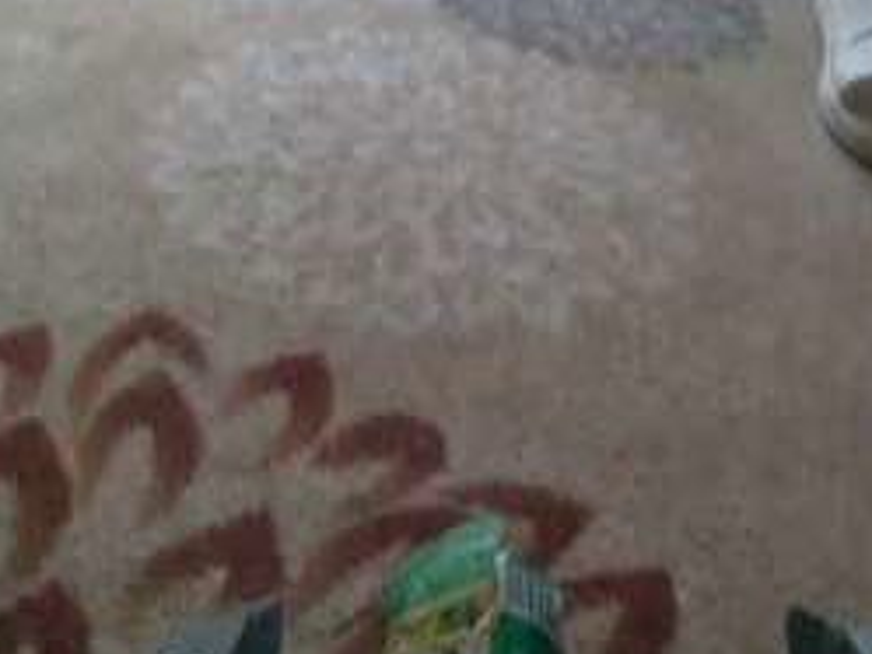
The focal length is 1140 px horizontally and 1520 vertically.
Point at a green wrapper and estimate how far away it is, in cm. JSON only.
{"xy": [474, 641], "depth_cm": 34.3}
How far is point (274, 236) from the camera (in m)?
0.601
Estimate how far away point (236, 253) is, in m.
0.581
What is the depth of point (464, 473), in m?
0.475
